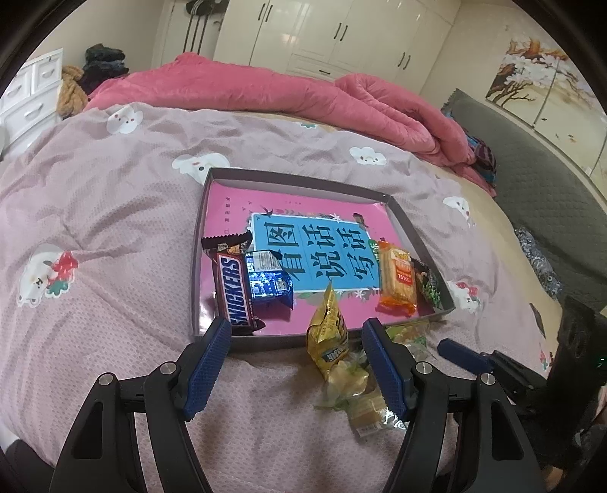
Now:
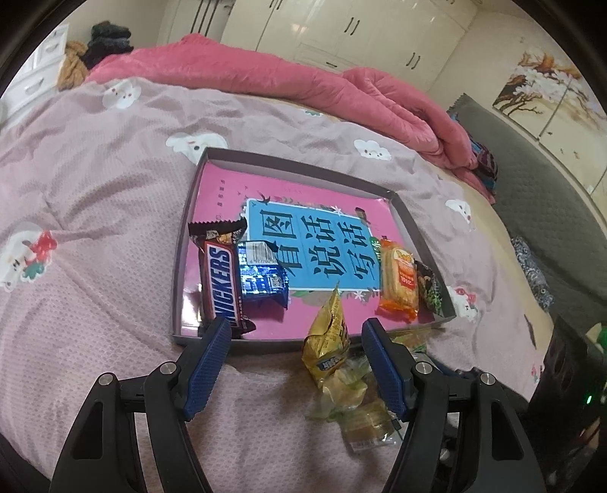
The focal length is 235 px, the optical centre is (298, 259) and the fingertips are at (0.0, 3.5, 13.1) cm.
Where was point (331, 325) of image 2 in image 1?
[327, 315]
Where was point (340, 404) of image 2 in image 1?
[344, 392]
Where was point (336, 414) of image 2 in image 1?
[342, 402]
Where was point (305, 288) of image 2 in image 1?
[309, 290]
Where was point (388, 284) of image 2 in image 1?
[387, 282]
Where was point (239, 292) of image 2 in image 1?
[249, 296]
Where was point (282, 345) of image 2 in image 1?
[288, 340]
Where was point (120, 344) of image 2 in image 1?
[144, 347]
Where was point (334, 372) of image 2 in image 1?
[337, 363]
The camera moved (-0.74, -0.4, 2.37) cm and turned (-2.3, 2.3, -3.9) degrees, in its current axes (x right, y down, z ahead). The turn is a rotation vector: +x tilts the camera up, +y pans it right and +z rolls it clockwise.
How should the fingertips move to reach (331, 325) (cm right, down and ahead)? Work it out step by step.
Same point in image 1: (327, 315)
Lens distortion: small
Corrected for the turn = (327, 315) rotated by (2.3, -2.3, 3.9) degrees = (314, 306)
Parallax in y = 306 - 325 = -19 px
Pixels from centre = 306 - 259 = 47 px
Depth = (focal length · move down - pixels from centre · move ahead) / parallax = (235 · (-0.4) - 47 · 2.37) / (-19) = (-94 - 111.39) / (-19) = -205.39 / (-19) = 10.8 cm
Right of the camera = (x - centre x) · depth / focal length = (331 - 298) · 10.8 / 235 = 1.5 cm
Down from the camera = (y - centre y) · depth / focal length = (325 - 259) · 10.8 / 235 = 3.0 cm
Offset = (right, down, depth) - fingertips = (1.5, 3.0, 10.8) - (0.0, 3.5, 13.1) = (1.5, -0.5, -2.3) cm
Between the fingers? yes
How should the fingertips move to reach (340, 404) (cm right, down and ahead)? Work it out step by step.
Same point in image 1: (344, 392)
Lens distortion: too large to triangulate
Estimated depth ≈ 14.5 cm
Right of the camera ≈ 3.0 cm
Down from the camera ≈ 10.5 cm
Offset = (right, down, depth) - fingertips = (3.0, 10.5, 14.5) - (0.0, 3.5, 13.1) = (3.0, 7.0, 1.4) cm
Between the fingers? no
